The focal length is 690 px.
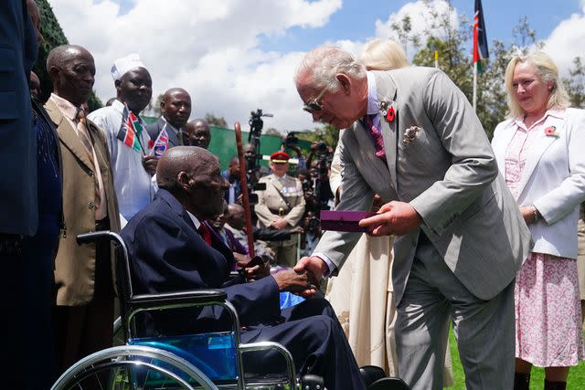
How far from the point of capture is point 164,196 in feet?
10.1

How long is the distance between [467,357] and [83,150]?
2.26 m

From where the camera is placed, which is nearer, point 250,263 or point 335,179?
point 250,263

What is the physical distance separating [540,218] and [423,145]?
4.72 ft

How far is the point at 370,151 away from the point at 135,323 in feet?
4.04

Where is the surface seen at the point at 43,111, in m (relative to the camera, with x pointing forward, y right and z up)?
(2.81, -1.01, 0.34)

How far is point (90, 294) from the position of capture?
359 cm

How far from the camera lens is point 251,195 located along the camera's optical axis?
862cm

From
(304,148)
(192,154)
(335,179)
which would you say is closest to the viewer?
(192,154)

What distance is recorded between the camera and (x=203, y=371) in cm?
262

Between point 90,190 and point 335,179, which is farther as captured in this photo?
point 335,179

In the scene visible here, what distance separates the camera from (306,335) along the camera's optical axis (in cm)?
266

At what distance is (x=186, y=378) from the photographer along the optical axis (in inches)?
110

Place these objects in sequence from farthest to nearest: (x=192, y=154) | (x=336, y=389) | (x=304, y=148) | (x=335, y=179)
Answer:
(x=304, y=148), (x=335, y=179), (x=192, y=154), (x=336, y=389)

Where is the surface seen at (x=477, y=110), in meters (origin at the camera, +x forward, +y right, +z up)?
(21.09, 5.64, 2.56)

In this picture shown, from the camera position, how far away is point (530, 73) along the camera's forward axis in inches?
158

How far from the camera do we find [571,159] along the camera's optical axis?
3895 millimetres

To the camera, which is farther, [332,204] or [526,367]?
[332,204]

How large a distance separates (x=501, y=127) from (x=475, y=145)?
172cm

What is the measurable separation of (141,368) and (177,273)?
38 cm

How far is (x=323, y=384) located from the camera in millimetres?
2492

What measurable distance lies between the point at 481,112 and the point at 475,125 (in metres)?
19.2

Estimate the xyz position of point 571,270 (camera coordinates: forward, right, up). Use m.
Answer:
(4.00, 1.61, -0.44)
